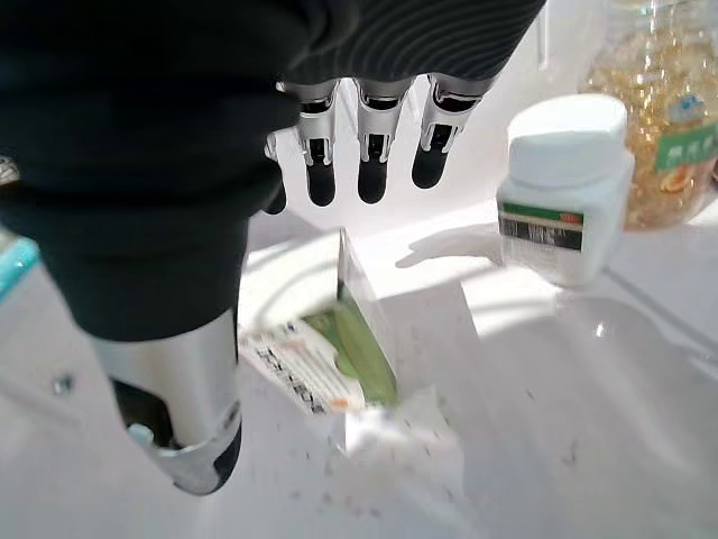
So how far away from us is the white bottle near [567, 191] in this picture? The depth is 0.133 m.
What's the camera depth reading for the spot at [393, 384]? The spot at [393, 384] sits about 0.148 m away.
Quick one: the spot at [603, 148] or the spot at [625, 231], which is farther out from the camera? The spot at [625, 231].
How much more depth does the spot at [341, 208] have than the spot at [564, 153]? It's 0.105 m deeper.
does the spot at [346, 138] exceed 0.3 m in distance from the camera no
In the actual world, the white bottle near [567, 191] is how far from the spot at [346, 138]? It comes to 0.130 m.
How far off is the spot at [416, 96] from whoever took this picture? Looks like 0.199 m.
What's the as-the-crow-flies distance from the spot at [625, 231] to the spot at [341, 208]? Looks like 0.156 m.
